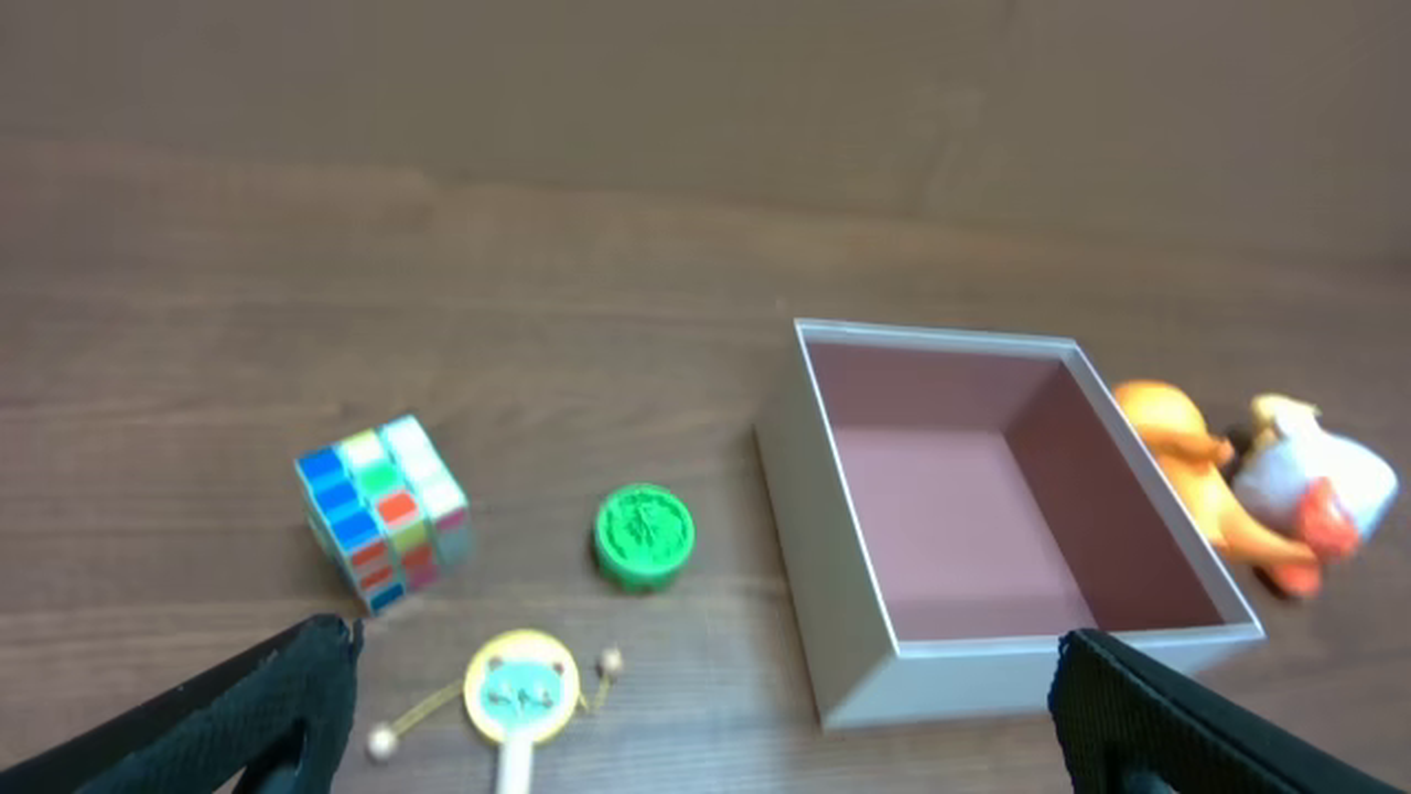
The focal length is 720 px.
Which way, left or right, should the green disc be dragged across the image to reach the colour cube seen at (389, 508)?
Answer:
left
Based on the photo, is the green disc too wide to grip with fingers that open to 10 cm?
Answer:
no
